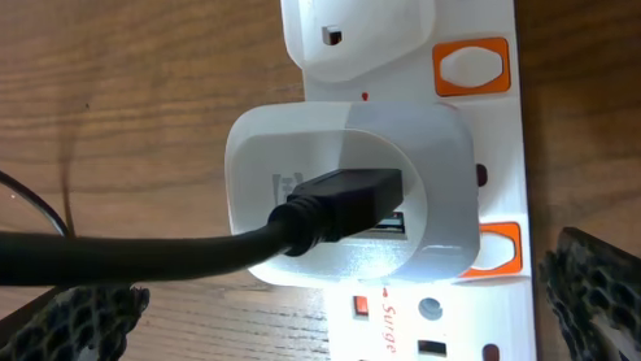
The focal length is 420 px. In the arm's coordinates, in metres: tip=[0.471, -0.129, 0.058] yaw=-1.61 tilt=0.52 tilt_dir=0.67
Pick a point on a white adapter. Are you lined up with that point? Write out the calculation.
White adapter: pixel (295, 140)
Where the gripper would land: (336, 266)
Error right in the image ≈ -0.011 m
Error up in the image ≈ 0.031 m
Image right, in the arm's axes = (cos(yaw), sin(yaw)) = (cos(-1.61), sin(-1.61)) = (-0.039, -0.999)
Image up, in the arm's axes = (-sin(yaw), cos(yaw)) = (0.999, -0.039)
Move = error right · image right + error up · image up = -0.011 · (-0.039, -0.999) + 0.031 · (0.999, -0.039) = (0.031, 0.010) m
New position = tip + move = (0.471, -0.129) + (0.031, 0.010) = (0.502, -0.119) m
Length of the move = √(0.031² + 0.010²) = 0.033 m
Lined up (within 0.02 m)? 0.033 ≥ 0.02, so no
